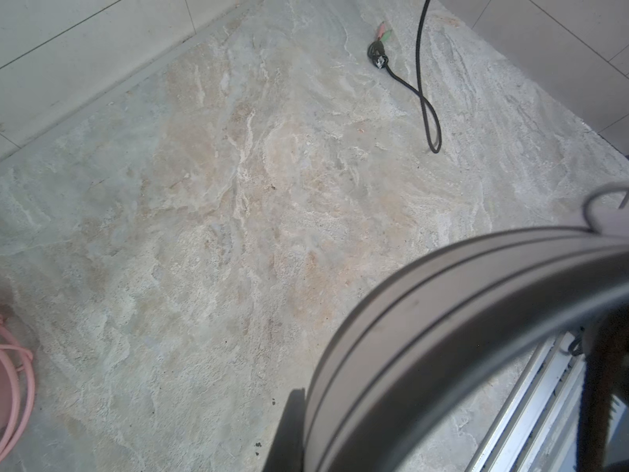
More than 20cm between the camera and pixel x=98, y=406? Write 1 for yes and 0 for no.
1
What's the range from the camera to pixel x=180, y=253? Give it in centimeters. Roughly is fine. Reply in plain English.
The depth of pixel x=180, y=253 is 36cm.
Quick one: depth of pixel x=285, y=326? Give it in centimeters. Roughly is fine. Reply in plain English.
From where the picture was taken, pixel x=285, y=326 is about 35cm away.
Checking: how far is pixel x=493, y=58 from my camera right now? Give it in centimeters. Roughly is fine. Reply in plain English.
From the viewpoint of this photo, pixel x=493, y=58 is 54cm away.
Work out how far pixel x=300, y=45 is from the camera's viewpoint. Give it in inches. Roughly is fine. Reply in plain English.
Pixel x=300, y=45 has a depth from the camera of 19in.
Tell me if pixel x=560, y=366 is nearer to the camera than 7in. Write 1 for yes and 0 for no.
0
